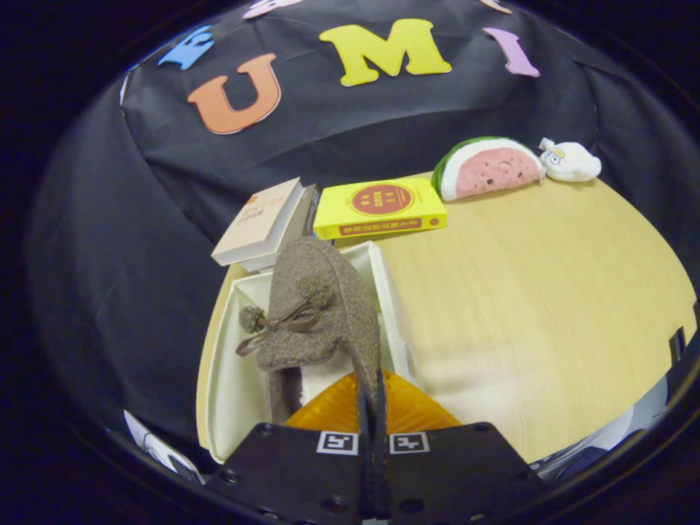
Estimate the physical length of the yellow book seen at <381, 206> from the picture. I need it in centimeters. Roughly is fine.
Taking its longest dimension, the yellow book seen at <381, 206> measures about 26cm.
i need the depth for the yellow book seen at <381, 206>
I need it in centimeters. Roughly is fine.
The z-distance from the camera to the yellow book seen at <381, 206> is 47cm.
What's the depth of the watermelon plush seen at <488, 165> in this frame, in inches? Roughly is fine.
The watermelon plush seen at <488, 165> sits 17in from the camera.
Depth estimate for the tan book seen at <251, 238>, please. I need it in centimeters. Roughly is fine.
The depth of the tan book seen at <251, 238> is 40cm.
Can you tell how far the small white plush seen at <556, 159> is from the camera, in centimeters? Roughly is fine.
The camera sees the small white plush seen at <556, 159> at a depth of 43cm.
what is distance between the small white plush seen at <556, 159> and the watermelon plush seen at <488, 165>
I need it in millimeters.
The segment joining the small white plush seen at <556, 159> and the watermelon plush seen at <488, 165> has a length of 259mm.
